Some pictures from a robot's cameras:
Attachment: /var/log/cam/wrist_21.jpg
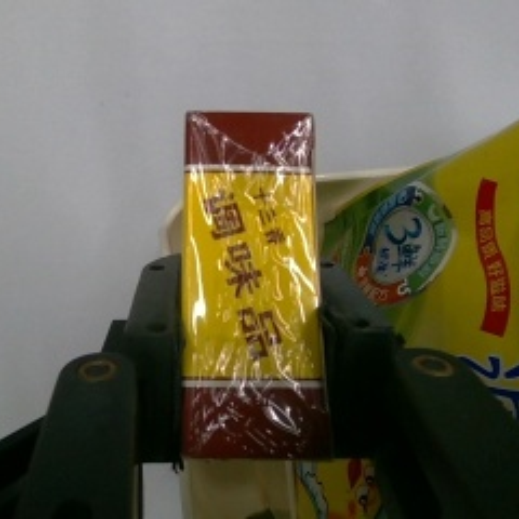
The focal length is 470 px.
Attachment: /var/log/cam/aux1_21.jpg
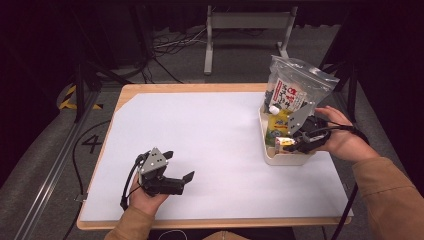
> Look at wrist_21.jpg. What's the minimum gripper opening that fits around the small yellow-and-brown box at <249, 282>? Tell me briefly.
Around 2.5 centimetres across.
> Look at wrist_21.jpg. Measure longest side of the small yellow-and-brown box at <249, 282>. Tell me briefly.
It measures roughly 6.3 centimetres.
